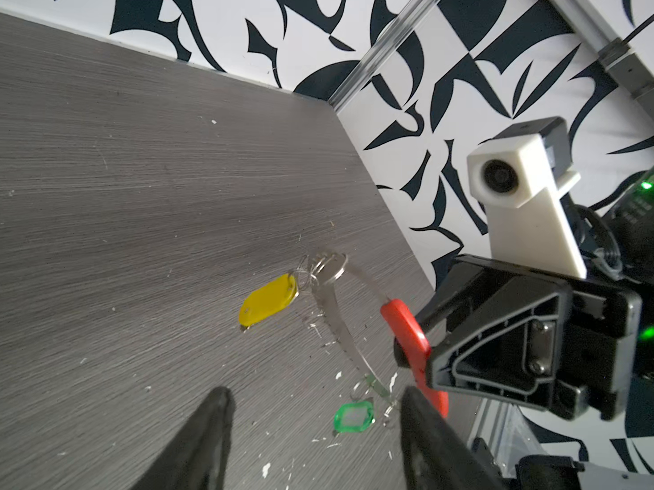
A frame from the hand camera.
(1) What is the direct line distance between the point at column 64, row 27 and the point at column 193, row 38? [centimeters]
Solution: The real-world distance between the point at column 64, row 27 and the point at column 193, row 38 is approximately 17.1 cm.
(2) What is the direct line distance between the green plastic tag at column 353, row 417 and the point at column 164, row 174? [centimeters]
Solution: The real-world distance between the green plastic tag at column 353, row 417 and the point at column 164, row 174 is approximately 36.3 cm.
(3) What is the direct line distance between the point at column 620, row 216 and the point at column 561, row 159? [centimeters]
Solution: The real-world distance between the point at column 620, row 216 and the point at column 561, row 159 is approximately 7.9 cm.
